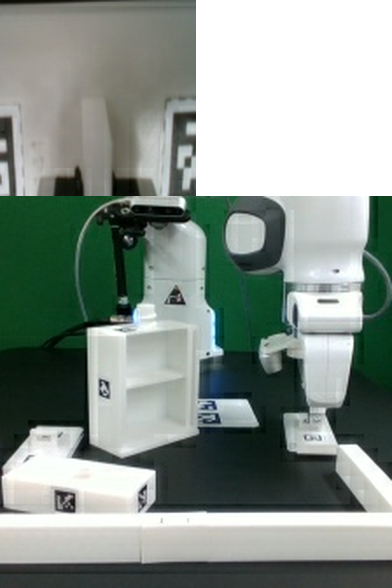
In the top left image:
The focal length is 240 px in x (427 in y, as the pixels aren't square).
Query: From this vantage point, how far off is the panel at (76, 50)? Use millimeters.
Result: 99 mm
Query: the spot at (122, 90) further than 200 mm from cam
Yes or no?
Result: no
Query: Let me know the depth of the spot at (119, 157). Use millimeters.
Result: 110 mm
